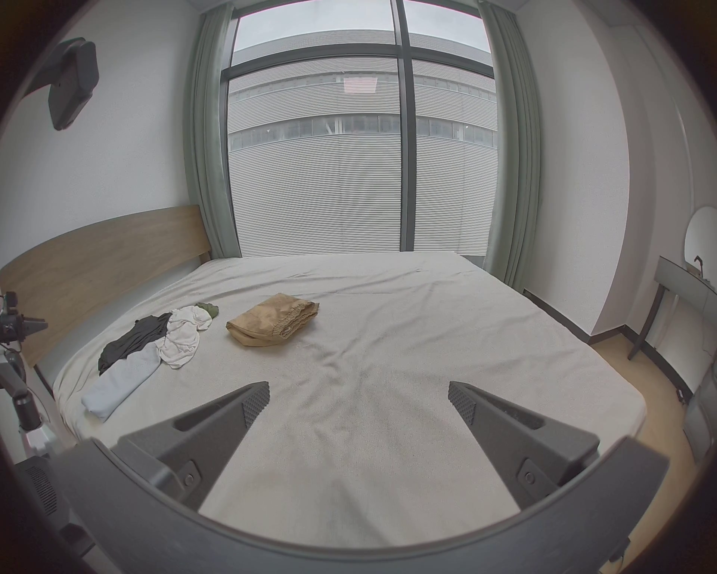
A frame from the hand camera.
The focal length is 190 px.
point (523, 357) vs point (456, 213), which is further away
point (456, 213)
Give me the range from the camera to point (357, 392). In mm, please.
360 millimeters
how far away is point (263, 315) from point (357, 392)
In mm, please.
378 millimeters
What's the range from the camera to point (417, 133) in mm?
1086 millimeters
closer one? point (251, 155) / point (263, 315)
point (263, 315)
Give me the range from the camera to point (280, 328). In mm, please.
479 millimeters
I want to know how far point (417, 133) is from point (280, 328). In mm, please.
1455 millimeters
